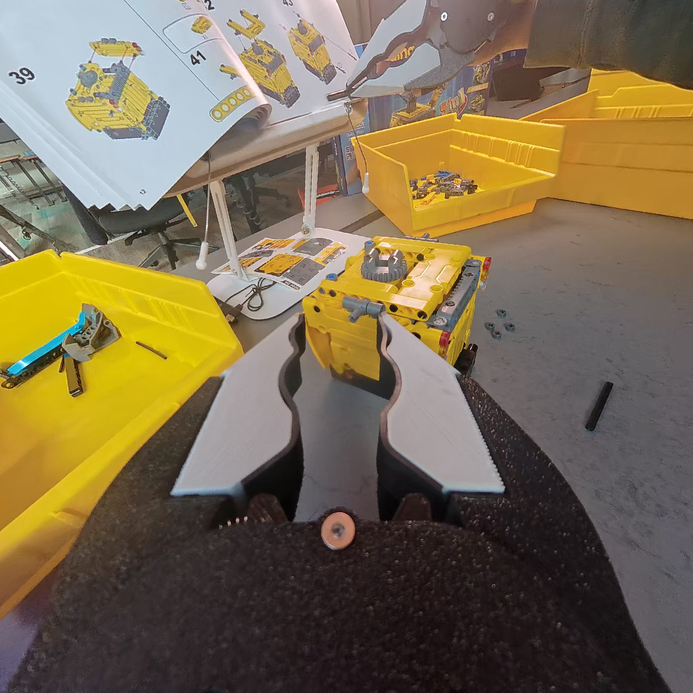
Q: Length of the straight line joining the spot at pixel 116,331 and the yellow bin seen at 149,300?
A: 13.1 cm
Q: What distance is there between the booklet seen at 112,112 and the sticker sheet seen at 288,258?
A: 23.5 cm
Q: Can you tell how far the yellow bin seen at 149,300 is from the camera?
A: 26.6 cm
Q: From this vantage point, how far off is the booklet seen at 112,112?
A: 20.2 cm
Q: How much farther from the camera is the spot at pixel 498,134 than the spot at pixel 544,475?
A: 39.9 cm
